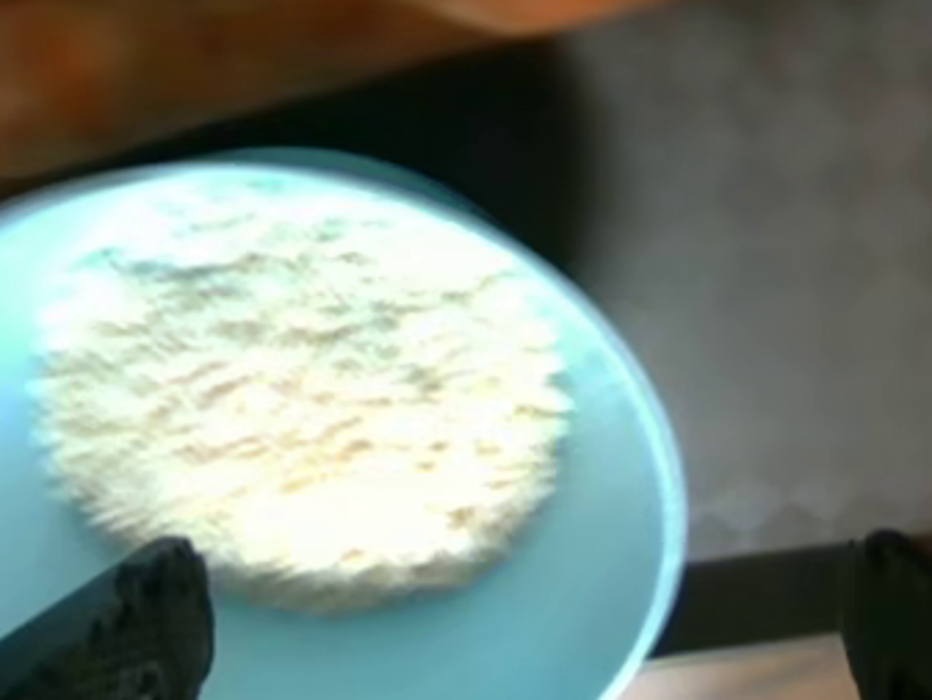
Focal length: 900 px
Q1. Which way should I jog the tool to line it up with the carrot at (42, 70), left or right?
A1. Left.

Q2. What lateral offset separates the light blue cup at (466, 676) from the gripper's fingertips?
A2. Left: 0.4 inches.

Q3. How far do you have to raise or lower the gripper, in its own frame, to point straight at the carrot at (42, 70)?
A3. Up: 1.7 inches.

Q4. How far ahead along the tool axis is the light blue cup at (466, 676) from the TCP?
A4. About 1.8 inches.

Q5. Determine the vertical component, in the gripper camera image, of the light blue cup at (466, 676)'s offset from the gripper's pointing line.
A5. Down: 2.8 inches.

